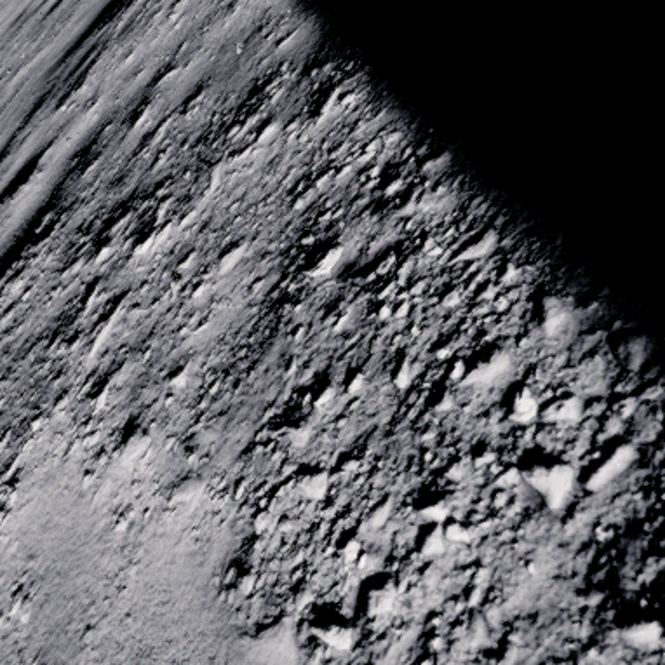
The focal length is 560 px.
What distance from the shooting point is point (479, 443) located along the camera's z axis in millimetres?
787

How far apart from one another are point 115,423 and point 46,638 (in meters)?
0.45

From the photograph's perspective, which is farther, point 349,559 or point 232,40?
point 232,40

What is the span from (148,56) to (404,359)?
9.39 feet

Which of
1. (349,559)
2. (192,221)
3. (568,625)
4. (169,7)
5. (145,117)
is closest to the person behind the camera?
(568,625)

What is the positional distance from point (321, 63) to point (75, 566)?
4.81 ft

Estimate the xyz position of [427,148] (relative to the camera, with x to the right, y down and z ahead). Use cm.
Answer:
(20, -39, 113)

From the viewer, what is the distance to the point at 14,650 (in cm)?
133

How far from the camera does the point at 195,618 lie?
3.30 ft

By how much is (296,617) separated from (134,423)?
2.27ft

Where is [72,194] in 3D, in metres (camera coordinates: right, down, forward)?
(-1.24, -0.68, 2.67)

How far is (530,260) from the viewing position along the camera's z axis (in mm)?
856

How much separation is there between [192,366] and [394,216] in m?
0.59

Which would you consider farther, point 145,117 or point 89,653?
point 145,117

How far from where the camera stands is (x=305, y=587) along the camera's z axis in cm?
88

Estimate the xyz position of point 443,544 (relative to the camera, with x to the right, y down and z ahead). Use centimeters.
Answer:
(15, 27, 76)

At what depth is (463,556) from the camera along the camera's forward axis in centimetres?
74

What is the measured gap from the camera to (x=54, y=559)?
1.37 metres

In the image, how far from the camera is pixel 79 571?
128 centimetres

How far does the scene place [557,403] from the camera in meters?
0.74

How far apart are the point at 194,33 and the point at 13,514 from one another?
2259 mm

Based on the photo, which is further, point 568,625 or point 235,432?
point 235,432

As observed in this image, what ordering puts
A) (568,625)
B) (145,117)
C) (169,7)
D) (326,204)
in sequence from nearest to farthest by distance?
1. (568,625)
2. (326,204)
3. (145,117)
4. (169,7)
